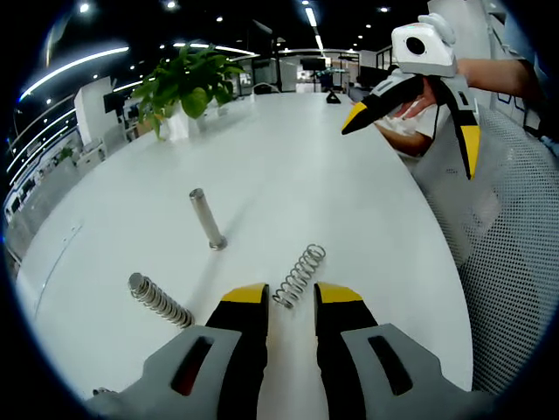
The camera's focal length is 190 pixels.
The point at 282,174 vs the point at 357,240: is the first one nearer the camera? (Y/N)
N
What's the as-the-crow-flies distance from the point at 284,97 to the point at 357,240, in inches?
46.8 inches
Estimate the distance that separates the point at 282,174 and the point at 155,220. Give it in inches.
7.2 inches
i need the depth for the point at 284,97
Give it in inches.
42.7 inches
